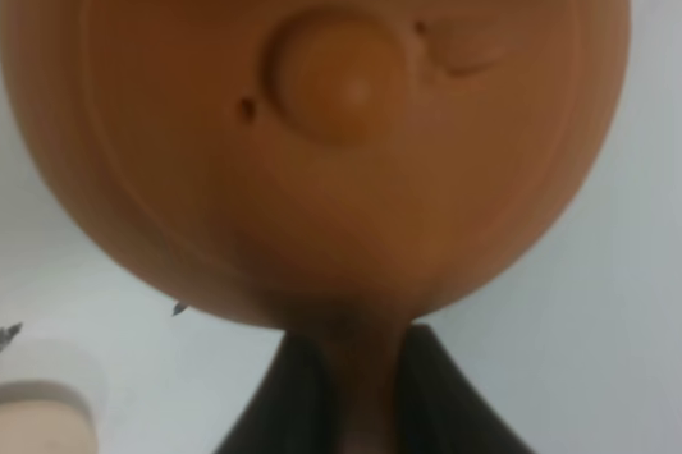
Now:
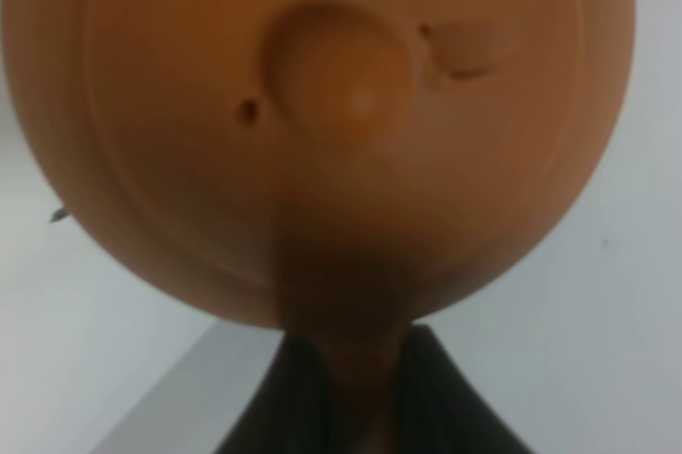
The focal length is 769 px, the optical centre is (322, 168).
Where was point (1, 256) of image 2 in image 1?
[137, 350]
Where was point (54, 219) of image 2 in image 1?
[174, 311]
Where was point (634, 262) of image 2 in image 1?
out of view
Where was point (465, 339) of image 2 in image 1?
[589, 373]
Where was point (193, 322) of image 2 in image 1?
hidden
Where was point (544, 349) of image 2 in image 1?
[670, 370]
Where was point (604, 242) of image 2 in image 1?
out of view
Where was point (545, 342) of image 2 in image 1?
[670, 362]
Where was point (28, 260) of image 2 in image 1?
[160, 351]
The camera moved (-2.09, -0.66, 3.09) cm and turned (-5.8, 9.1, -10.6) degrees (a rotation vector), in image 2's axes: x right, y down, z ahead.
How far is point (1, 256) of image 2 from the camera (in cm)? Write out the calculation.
Same point in image 1: (137, 350)
Lens distortion: small
Corrected for the turn = (137, 350) rotated by (5.8, -9.1, 10.6) degrees = (-19, 228)
Parallax in y = 228 − 256 = -28 px
Pixels from centre = 228 − 168 = 60 px
Depth = (focal length × move down − pixels from centre × move ahead) ÷ parallax = (769 × (-0.66) − 60 × 3.09) ÷ (-28) = (-507.54 − 185.4) ÷ (-28) = -692.94 ÷ (-28) = 24.7 cm
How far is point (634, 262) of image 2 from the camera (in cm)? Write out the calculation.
Same point in image 1: out of view, so can't triangulate
Depth by eye ≈ 39.4 cm
